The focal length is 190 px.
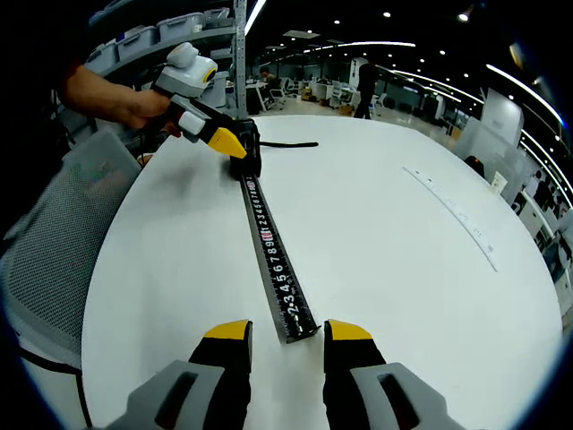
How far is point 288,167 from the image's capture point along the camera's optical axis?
0.307m

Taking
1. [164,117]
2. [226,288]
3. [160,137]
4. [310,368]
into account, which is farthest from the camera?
[160,137]

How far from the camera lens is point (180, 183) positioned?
277 mm

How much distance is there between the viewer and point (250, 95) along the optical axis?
332.8 cm

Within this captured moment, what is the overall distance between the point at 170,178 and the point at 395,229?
37.1 centimetres

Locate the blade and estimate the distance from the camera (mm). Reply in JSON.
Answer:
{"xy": [274, 259], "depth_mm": 170}

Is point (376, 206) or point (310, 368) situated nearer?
point (310, 368)

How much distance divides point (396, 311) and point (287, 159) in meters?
0.290

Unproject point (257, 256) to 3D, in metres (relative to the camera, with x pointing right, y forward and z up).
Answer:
(-0.031, 0.181, -0.028)

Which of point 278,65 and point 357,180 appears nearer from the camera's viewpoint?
point 357,180

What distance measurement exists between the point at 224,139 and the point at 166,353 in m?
0.233

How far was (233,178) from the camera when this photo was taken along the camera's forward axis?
11.05 inches

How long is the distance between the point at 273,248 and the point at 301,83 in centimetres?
598.0

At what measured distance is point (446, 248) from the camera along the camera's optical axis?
0.634 ft

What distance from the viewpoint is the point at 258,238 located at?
0.617 feet

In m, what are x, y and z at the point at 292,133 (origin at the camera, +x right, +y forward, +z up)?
(0.008, 0.434, 0.236)

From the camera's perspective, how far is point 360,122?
0.593m

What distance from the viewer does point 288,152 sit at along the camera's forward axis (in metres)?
0.349
